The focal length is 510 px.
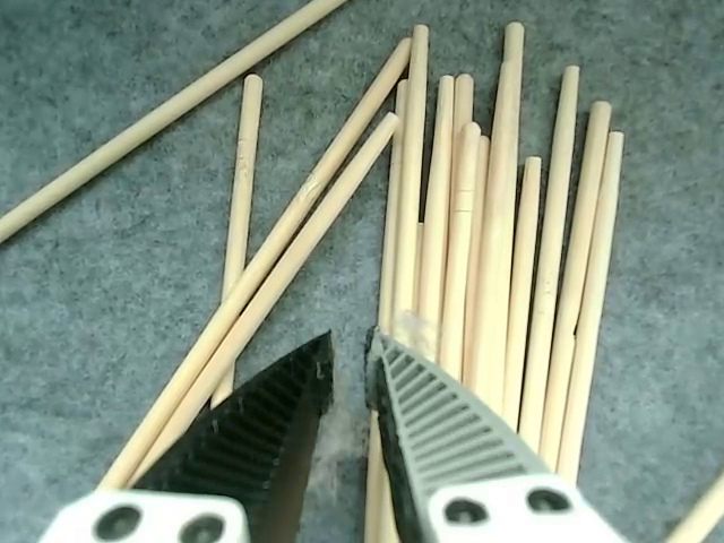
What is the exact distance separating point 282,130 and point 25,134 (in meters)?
0.07

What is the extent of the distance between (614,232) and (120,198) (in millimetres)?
141

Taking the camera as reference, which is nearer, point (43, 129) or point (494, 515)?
point (494, 515)

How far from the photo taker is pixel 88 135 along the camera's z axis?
14.7cm

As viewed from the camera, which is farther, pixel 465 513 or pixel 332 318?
pixel 332 318

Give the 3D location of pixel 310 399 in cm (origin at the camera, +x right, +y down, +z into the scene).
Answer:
(-0.9, 2.9, 11.2)

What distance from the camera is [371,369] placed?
125mm

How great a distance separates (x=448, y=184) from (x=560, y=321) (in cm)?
4.9

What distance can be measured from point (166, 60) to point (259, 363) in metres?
0.09

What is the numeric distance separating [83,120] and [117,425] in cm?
8.7

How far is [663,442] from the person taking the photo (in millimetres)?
145

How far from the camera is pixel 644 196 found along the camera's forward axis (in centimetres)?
14.8

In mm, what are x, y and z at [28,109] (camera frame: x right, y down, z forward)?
(-92, -45, 148)

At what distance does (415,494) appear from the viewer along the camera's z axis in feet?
0.27

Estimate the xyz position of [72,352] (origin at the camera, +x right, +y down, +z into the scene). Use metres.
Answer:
(-0.078, 0.024, 0.144)

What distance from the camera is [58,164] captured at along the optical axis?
0.482ft

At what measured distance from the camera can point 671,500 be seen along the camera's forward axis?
144 mm

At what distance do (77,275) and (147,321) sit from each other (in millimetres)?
24

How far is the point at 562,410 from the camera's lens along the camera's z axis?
140 millimetres

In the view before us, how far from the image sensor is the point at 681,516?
144mm

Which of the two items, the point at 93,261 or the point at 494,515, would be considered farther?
the point at 93,261
